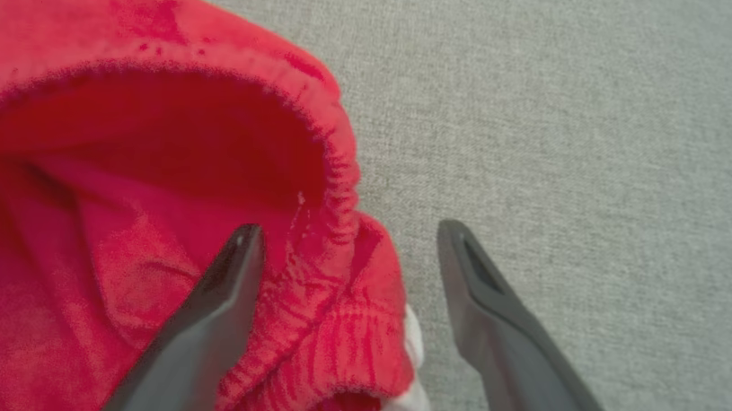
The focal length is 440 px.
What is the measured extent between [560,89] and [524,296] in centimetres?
8.6

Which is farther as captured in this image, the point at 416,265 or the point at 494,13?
the point at 494,13

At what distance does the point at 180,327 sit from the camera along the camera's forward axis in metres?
0.073

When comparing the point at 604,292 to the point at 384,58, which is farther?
the point at 384,58

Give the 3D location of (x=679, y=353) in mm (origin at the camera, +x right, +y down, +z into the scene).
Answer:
(83, 39, 122)

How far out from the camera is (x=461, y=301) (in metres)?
0.089

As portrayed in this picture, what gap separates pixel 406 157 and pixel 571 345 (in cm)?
6.9

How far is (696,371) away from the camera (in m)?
0.121

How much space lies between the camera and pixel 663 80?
181 millimetres

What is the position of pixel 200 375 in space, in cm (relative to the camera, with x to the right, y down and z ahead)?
(-2.7, 2.7, 7.0)

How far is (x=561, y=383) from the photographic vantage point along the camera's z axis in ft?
0.224

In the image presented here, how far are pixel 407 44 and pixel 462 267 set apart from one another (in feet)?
0.346

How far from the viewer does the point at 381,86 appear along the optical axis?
0.505 ft

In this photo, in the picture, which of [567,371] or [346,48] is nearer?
[567,371]

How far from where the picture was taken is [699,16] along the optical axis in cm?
21.4

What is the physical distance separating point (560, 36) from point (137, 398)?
0.636 ft

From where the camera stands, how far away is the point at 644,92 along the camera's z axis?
0.175 metres

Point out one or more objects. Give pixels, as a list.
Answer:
- waistband (335, 176)
